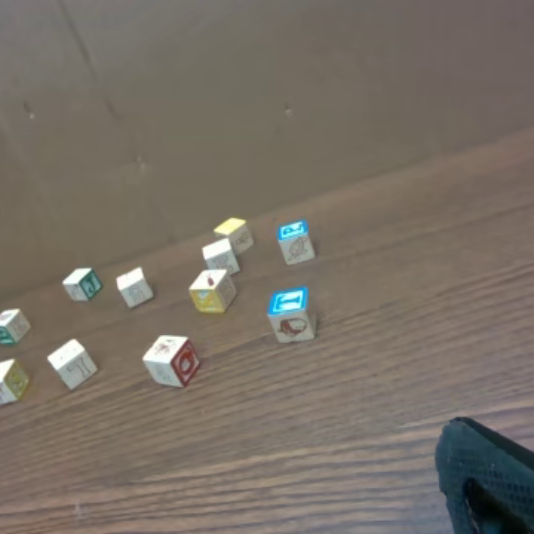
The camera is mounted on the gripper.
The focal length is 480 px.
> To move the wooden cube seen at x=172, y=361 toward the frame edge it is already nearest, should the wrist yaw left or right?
right
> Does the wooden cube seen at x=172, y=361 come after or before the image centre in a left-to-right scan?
before
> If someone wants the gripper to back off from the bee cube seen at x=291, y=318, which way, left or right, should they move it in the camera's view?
left
